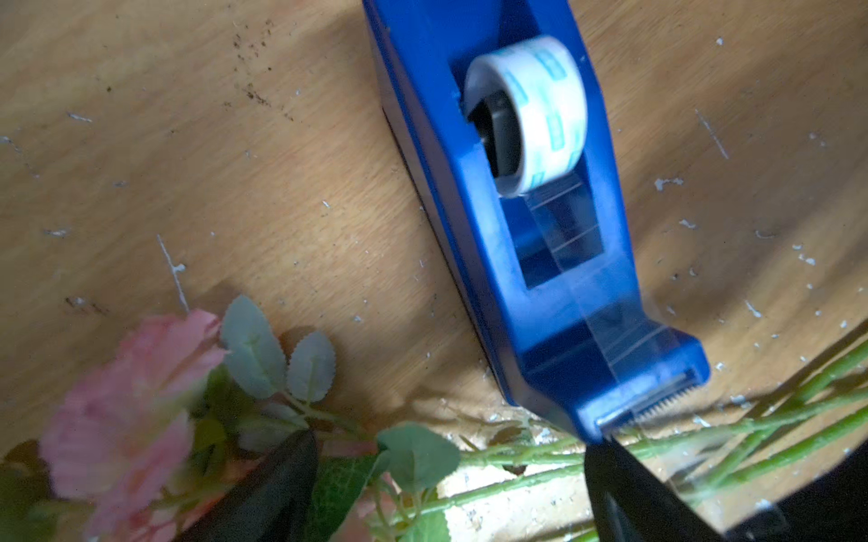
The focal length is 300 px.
[INFO] the whitish tape roll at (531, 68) offset from gripper (L/R): 2.2 centimetres right
[INFO] TCP to the whitish tape roll along tool axis: 2.8 centimetres
[INFO] Image-frame vertical shift to point the jaws at the whitish tape roll: up
